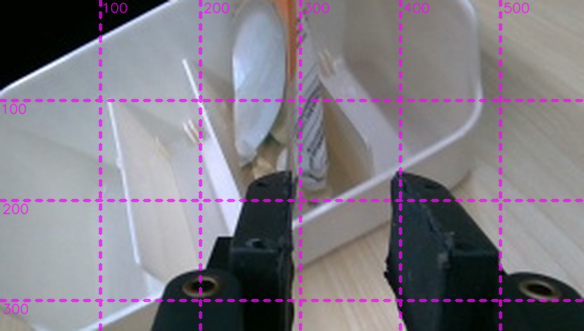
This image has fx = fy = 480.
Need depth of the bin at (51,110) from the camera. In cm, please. 27.9 cm
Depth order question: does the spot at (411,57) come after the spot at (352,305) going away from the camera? yes
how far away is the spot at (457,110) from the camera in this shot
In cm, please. 23.8 cm
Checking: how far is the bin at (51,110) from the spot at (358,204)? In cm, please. 18.9 cm
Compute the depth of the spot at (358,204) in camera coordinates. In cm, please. 21.0 cm
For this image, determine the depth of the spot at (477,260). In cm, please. 7.1 cm
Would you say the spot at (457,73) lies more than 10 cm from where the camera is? yes
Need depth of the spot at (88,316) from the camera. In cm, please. 24.3 cm
